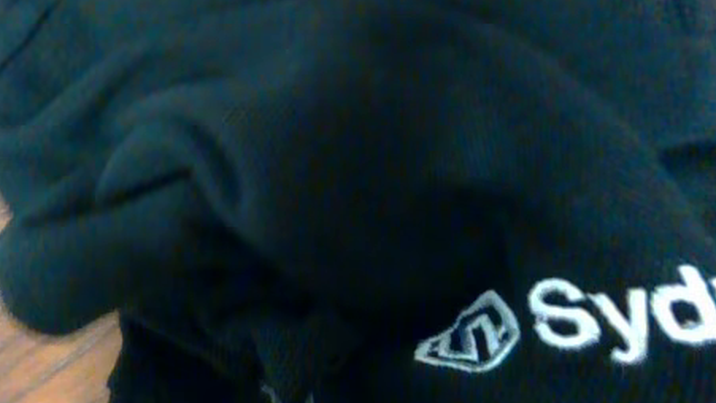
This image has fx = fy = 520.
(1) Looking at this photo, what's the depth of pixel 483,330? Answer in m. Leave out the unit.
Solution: 0.104
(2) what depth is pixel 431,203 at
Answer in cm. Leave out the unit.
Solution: 10.9
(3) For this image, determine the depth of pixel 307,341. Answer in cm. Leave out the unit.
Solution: 9.7
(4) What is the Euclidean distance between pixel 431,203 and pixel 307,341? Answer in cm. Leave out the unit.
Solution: 3.8
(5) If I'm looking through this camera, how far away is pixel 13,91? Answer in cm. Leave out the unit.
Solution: 12.1
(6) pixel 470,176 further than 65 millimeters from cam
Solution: Yes
